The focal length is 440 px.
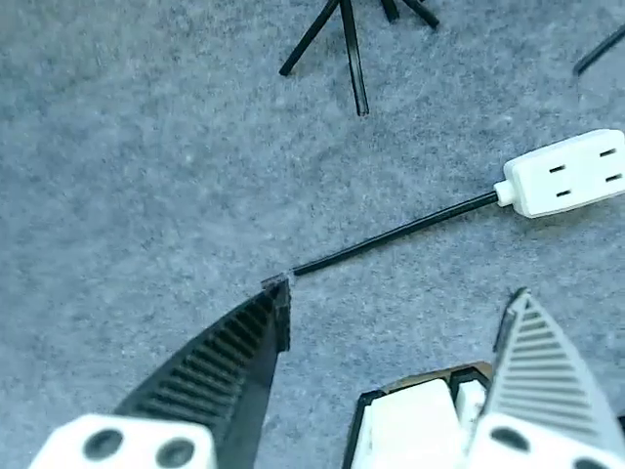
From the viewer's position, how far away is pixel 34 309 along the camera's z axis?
26.7 centimetres

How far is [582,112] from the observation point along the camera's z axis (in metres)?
0.21

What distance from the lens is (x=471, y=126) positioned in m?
0.22

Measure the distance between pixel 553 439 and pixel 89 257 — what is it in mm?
249

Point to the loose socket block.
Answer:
(571, 173)

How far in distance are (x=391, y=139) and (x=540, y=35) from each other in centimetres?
8.2

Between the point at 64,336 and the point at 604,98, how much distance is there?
0.32m

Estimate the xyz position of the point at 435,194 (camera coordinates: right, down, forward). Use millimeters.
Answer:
(63, -21, 225)

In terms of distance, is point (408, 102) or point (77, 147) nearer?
point (408, 102)

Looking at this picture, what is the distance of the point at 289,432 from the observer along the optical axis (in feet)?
0.85

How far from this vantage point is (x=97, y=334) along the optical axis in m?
0.26

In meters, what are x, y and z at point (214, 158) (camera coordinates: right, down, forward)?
(-0.052, -0.041, 0.235)

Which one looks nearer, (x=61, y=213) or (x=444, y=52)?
(x=444, y=52)

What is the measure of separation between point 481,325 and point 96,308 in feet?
0.72

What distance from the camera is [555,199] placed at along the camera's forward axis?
0.20 meters

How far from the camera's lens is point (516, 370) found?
9.1cm

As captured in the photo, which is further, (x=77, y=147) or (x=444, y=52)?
(x=77, y=147)

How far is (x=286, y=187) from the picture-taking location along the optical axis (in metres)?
0.23
